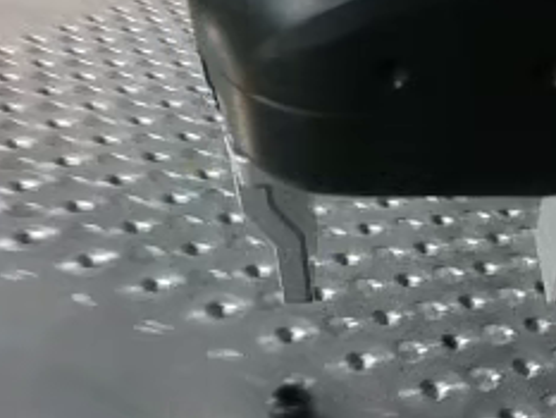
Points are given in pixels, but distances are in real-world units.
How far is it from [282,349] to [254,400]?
19mm

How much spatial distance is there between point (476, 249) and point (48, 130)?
154 millimetres

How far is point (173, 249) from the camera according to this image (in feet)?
0.704

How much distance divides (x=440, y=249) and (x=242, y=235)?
0.063 metres

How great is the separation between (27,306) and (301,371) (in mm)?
70

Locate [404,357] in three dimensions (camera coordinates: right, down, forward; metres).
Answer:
(0.032, 0.038, 0.184)

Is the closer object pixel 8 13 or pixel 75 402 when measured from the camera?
pixel 75 402

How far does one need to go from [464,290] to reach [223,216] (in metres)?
0.079

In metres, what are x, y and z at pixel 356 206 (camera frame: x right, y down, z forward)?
(0.027, -0.001, 0.246)

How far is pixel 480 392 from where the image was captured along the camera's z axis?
17.4 cm

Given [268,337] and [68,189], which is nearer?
[268,337]

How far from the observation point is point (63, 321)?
7.27 inches

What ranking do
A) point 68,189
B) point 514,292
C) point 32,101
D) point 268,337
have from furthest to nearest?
point 32,101 > point 68,189 > point 514,292 > point 268,337

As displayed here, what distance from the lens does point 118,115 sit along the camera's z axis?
0.286 metres

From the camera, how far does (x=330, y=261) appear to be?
0.216 meters

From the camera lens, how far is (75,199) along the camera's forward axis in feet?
0.762

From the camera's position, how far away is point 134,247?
0.702 feet

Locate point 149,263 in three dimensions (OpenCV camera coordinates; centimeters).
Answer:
(-3.5, 1.5, 20.8)

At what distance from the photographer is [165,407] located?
0.163 metres

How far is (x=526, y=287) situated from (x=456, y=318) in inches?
1.21

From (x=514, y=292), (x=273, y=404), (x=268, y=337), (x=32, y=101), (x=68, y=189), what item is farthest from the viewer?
(x=32, y=101)

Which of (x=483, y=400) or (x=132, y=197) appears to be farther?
(x=132, y=197)

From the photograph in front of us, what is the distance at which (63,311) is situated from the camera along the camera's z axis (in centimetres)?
18.8
